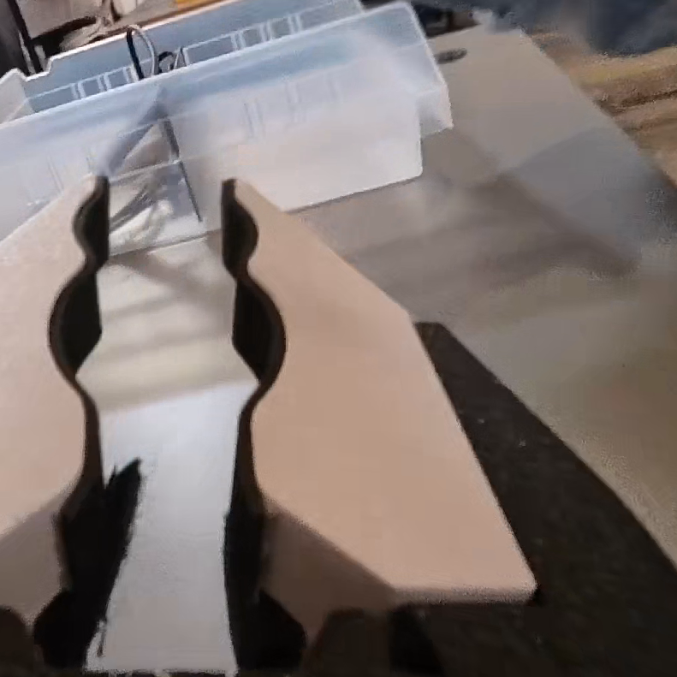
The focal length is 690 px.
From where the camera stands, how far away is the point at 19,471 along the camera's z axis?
69mm

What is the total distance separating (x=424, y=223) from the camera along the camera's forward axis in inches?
14.60

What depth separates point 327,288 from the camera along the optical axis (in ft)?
0.34

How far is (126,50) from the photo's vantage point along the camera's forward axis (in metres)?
0.50

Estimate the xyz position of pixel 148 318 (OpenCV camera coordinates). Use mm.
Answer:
(-100, -10, 342)

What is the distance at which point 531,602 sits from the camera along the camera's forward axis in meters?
0.07

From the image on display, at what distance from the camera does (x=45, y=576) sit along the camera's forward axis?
69 millimetres

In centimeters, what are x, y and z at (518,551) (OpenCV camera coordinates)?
(1.5, 2.0, 7.6)

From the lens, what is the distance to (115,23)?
187.8cm

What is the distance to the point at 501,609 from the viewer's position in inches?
2.79

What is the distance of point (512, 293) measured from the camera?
30.8 centimetres
